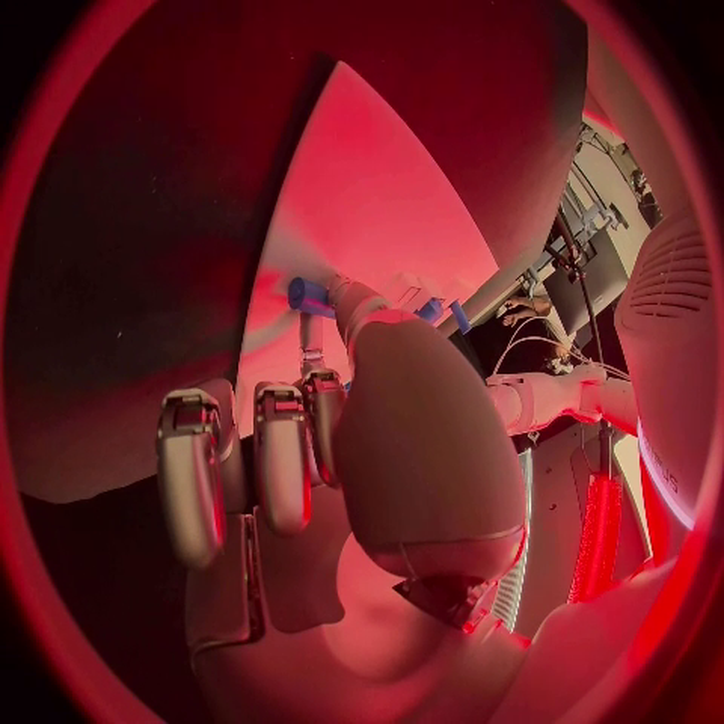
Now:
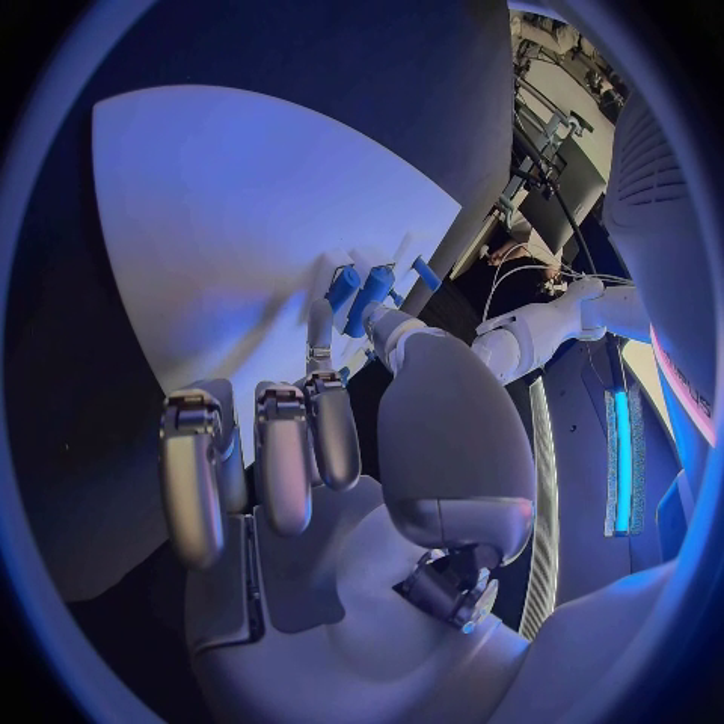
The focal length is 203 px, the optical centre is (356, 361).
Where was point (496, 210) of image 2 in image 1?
[522, 277]
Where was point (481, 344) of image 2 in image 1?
[489, 393]
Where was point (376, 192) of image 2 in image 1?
[452, 240]
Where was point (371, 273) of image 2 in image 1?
[431, 301]
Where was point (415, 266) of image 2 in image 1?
[452, 306]
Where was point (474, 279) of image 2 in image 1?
[487, 334]
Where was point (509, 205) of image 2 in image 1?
[534, 276]
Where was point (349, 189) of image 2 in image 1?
[438, 232]
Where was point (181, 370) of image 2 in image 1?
[273, 315]
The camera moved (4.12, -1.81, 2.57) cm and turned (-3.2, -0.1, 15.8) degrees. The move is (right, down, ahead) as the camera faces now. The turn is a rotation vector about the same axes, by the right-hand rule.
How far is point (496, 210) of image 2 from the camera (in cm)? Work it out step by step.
Same point in image 1: (522, 277)
Lens distortion: too large to triangulate
Depth by eye ≈ 106.8 cm
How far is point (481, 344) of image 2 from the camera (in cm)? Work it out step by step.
Same point in image 1: (489, 393)
Lens distortion: too large to triangulate
Depth by eye ≈ 33.5 cm
